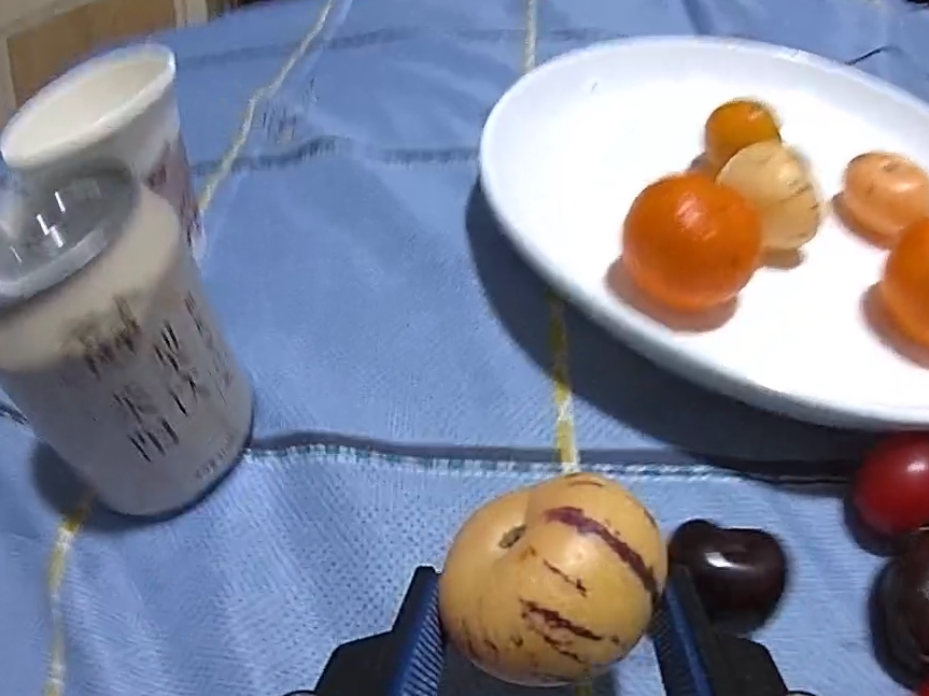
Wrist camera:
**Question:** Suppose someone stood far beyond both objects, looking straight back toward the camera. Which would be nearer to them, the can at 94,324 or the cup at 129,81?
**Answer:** the cup

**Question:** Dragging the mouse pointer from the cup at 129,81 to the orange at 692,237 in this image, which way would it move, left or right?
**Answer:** right

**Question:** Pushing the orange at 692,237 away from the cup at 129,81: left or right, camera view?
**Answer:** right

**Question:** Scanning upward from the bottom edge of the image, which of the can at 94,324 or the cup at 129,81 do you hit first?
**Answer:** the can

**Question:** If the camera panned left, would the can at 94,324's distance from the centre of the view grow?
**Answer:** no

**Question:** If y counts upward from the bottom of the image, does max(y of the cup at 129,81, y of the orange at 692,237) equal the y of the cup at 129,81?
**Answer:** yes

